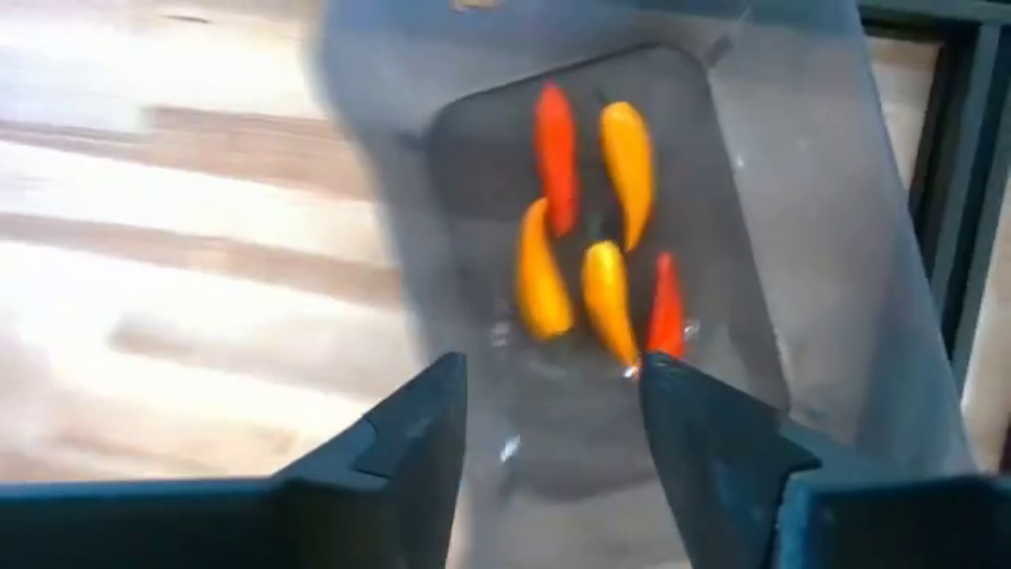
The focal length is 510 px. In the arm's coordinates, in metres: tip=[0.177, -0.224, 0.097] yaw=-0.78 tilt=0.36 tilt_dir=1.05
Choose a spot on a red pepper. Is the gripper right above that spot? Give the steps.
Red pepper: at (553, 113)
Going straight down, the gripper lands at: (566, 328)
Offset right in the image ≈ -0.005 m
Offset up in the image ≈ 0.086 m
Image right, in the arm's axes = (cos(yaw), sin(yaw)) = (cos(-0.78), sin(-0.78)) = (0.711, -0.703)
Image up, in the arm's axes = (-sin(yaw), cos(yaw)) = (0.703, 0.711)
Move = offset right × image right + offset up × image up = -0.005 × (0.711, -0.703) + 0.086 × (0.703, 0.711) = (0.057, 0.065) m
Target = tip + move = (0.177, -0.224) + (0.057, 0.065) = (0.234, -0.159) m
Distance to move = √(0.057² + 0.065²) = 0.086 m
Lined up (within 0.02 m)? 0.086 ≥ 0.02, so no
